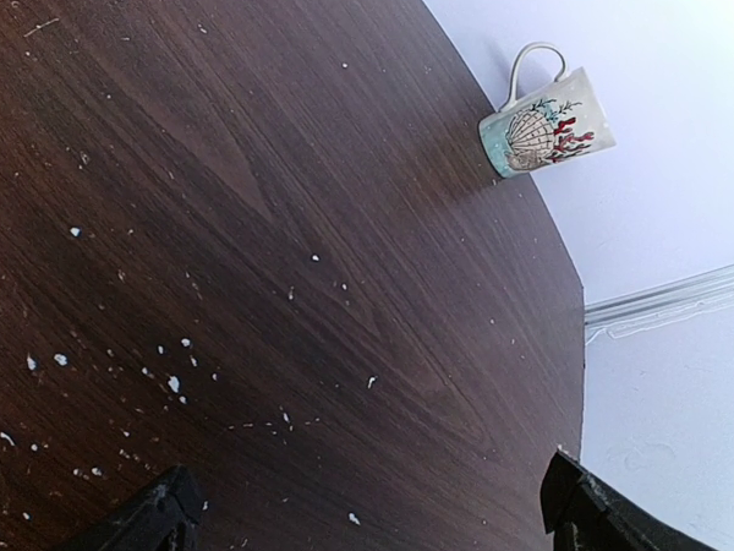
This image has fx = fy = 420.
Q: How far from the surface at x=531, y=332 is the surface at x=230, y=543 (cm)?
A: About 34.8 cm.
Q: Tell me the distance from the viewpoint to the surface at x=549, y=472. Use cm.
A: About 9.6 cm.
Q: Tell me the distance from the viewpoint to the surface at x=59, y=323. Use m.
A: About 0.103 m.
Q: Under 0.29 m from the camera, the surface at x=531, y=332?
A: Nope.
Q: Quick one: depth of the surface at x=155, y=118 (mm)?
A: About 145 mm.
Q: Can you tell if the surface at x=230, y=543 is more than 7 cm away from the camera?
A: Yep.
